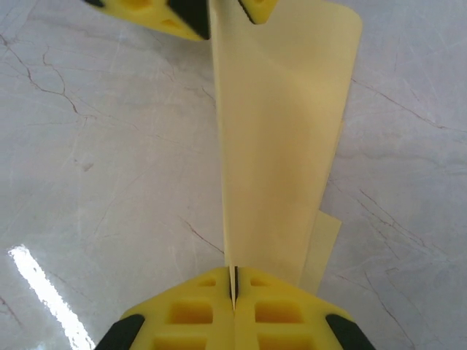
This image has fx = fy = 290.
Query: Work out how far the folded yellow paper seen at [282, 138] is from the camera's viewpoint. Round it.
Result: About 0.12 metres.
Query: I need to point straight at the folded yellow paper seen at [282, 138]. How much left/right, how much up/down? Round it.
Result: Right 0.02 metres, then up 0.03 metres.
